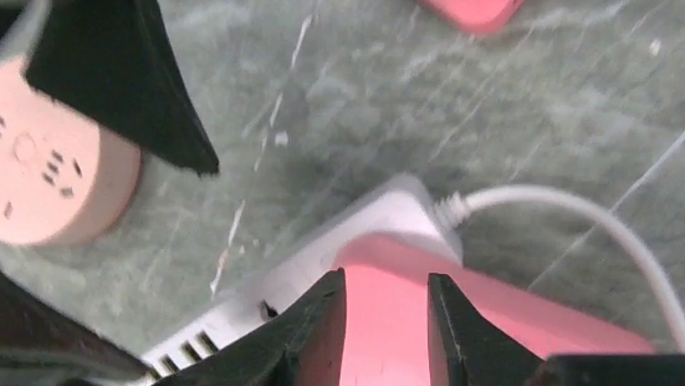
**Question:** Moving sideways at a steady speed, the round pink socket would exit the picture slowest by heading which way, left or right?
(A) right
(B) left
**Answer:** (A)

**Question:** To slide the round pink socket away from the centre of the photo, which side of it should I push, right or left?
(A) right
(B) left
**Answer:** (A)

